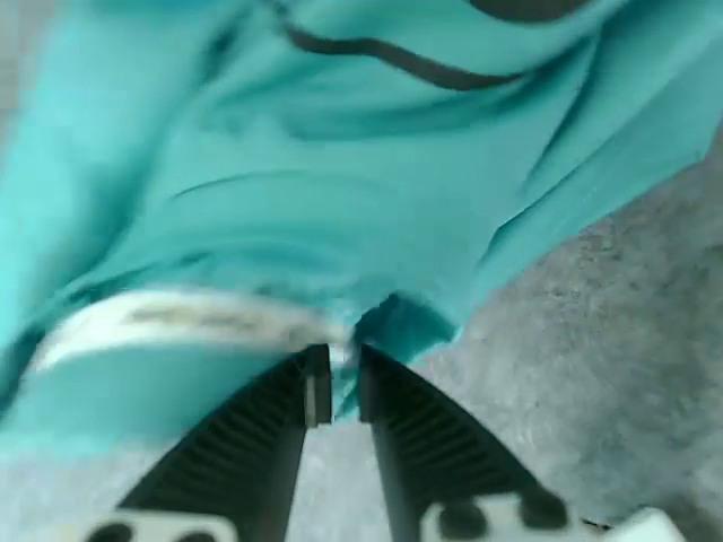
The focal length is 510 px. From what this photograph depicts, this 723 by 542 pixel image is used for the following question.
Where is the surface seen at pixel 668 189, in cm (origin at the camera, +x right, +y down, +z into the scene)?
(9.5, -2.6, 15.7)

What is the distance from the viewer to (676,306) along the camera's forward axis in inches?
7.03

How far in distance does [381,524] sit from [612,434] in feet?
0.324

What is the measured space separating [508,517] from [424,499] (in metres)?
0.014

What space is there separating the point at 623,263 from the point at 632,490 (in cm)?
10.0

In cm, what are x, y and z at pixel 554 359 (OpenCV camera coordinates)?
(7.0, 3.2, 18.5)

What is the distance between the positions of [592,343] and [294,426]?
124 mm

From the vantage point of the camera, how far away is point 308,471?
0.199 m

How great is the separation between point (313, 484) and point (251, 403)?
11.0 centimetres

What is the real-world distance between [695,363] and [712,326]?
15 millimetres

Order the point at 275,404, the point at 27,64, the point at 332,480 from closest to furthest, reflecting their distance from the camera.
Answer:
the point at 275,404 < the point at 27,64 < the point at 332,480

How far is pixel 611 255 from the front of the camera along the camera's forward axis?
17.0cm

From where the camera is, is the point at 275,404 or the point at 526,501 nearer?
the point at 526,501

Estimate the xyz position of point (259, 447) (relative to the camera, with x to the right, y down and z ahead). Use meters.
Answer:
(-0.019, 0.032, 0.094)

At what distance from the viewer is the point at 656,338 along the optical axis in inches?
7.22

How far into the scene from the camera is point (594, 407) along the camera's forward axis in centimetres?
19.3

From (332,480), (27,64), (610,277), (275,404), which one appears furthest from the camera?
(332,480)

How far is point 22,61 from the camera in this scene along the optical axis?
0.450ft

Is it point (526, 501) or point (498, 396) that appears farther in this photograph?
point (498, 396)

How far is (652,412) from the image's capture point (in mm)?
194

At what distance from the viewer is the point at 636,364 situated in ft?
0.613

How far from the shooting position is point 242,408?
4.13 inches

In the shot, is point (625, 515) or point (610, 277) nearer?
point (610, 277)
